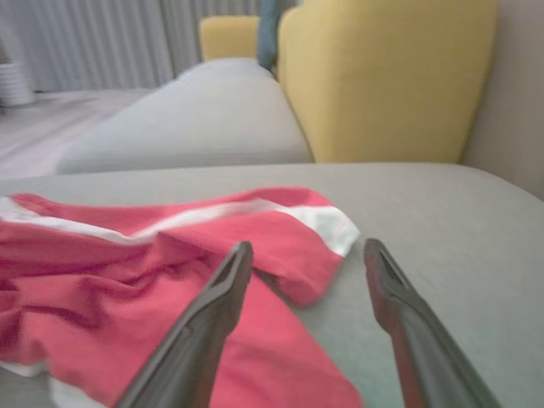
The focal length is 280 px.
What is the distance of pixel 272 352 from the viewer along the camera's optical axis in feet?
0.47

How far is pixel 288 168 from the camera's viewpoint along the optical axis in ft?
1.41

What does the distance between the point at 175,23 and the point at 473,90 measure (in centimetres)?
353.0

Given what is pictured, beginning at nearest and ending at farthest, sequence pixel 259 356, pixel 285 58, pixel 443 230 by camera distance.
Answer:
pixel 259 356, pixel 443 230, pixel 285 58

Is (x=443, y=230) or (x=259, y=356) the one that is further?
(x=443, y=230)

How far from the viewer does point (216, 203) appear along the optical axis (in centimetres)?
24.6

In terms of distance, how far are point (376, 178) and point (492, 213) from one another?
0.479 feet

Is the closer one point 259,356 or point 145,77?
point 259,356

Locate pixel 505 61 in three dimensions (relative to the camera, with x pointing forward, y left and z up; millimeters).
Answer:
(472, -424, 263)

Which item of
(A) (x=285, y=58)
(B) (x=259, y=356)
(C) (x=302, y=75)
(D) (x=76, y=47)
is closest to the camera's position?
(B) (x=259, y=356)

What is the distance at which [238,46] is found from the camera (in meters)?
2.56

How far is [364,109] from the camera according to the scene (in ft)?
1.70

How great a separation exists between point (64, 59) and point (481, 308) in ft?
14.26

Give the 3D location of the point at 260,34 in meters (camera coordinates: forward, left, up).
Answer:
(1.743, 0.064, 1.001)

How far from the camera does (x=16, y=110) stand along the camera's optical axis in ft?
8.88

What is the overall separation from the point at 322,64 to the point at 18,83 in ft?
11.09

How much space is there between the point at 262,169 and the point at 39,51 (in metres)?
4.17

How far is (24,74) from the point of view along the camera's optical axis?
9.360 ft

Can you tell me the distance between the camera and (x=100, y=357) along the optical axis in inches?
6.30

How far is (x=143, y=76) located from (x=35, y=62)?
115.0 centimetres

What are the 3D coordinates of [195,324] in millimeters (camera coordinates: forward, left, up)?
(73, 20, -31)

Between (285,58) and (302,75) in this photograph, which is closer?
(302,75)

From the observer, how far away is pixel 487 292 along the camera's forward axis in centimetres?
19.9
